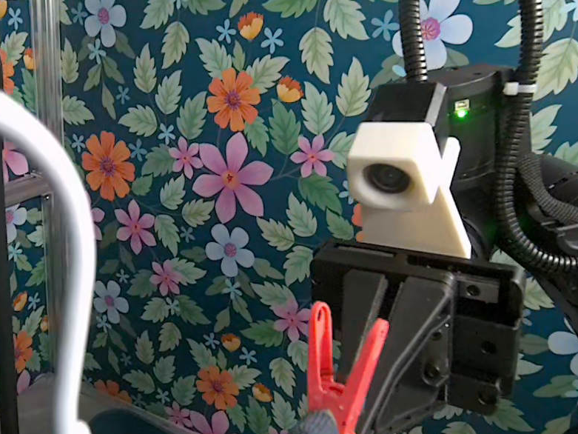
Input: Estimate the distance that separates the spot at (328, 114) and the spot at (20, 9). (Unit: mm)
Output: About 527 mm, straight-line.
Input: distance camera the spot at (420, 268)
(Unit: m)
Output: 0.266 m or so.
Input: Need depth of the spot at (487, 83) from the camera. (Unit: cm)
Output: About 31.3 cm.
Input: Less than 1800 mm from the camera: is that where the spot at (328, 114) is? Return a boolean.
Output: True
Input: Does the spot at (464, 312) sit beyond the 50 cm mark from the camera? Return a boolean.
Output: False
